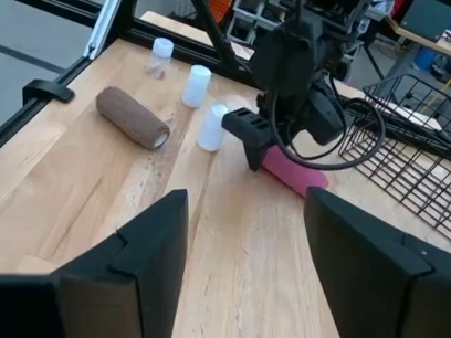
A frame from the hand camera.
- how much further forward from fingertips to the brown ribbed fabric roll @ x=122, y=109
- 0.347 m
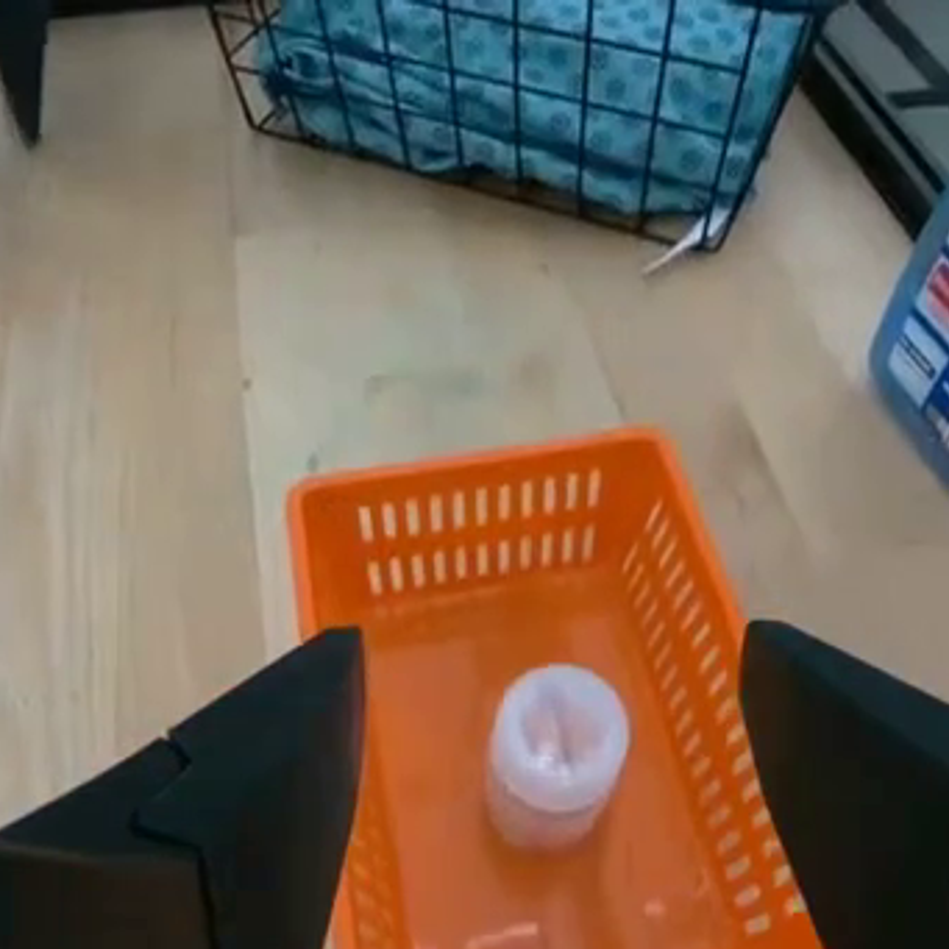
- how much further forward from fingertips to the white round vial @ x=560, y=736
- 0.091 m
